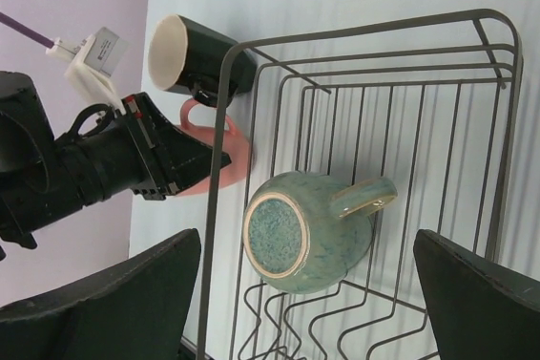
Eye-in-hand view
Q1. If you convert top-origin pixel y to y-up coordinates using y' = height - y, which has the larger y', the black cup at 187,51 or the green speckled cup at 308,224?
1. the black cup 2. the green speckled cup
A1. 1

Q2. Camera's view: is leftward or rightward the way to push the green speckled cup at 308,224 so it ends up touching the black cup at 187,51?
1. leftward 2. rightward
A2. 1

